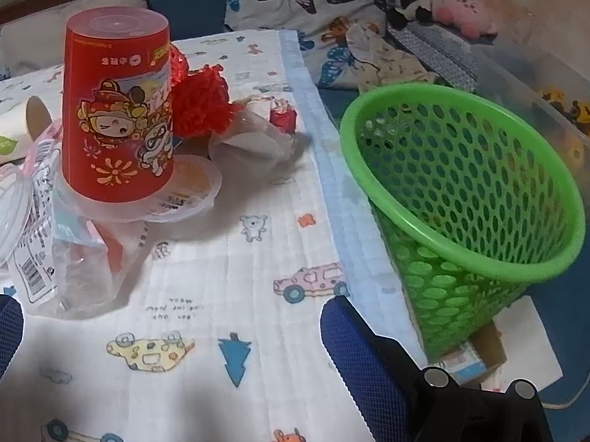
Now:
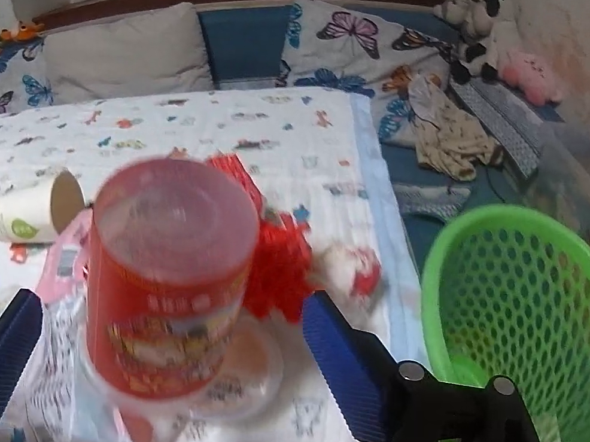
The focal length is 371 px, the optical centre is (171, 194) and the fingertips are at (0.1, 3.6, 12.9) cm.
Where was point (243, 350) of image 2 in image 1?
[188, 174]
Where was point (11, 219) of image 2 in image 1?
out of view
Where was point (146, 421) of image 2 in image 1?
[116, 241]
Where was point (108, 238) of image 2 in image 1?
[74, 32]
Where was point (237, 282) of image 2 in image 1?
[161, 54]
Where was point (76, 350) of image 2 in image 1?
[54, 187]
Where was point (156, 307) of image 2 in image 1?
[107, 64]
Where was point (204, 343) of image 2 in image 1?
[144, 110]
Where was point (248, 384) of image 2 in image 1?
[197, 197]
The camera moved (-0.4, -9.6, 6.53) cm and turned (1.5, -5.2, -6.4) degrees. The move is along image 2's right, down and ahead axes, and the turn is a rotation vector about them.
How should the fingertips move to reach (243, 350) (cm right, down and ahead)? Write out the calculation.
Match in image 1: (188, 174)
Lens distortion: too large to triangulate
Estimated depth ≈ 19.7 cm
Right of the camera ≈ 4.1 cm
Down from the camera ≈ 9.0 cm
Offset = (right, down, depth) - fingertips = (4.1, 9.0, 19.7) - (0.1, 3.6, 12.9) = (4.0, 5.4, 6.8) cm
Between the fingers? no
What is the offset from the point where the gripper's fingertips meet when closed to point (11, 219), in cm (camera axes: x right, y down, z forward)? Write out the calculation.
Match in image 1: out of view, so can't triangulate
Estimated depth ≈ 33.1 cm
Right of the camera ≈ -15.4 cm
Down from the camera ≈ 2.4 cm
Offset = (right, down, depth) - fingertips = (-15.4, 2.4, 33.1) - (0.1, 3.6, 12.9) = (-15.5, -1.2, 20.2) cm
Between the fingers? no
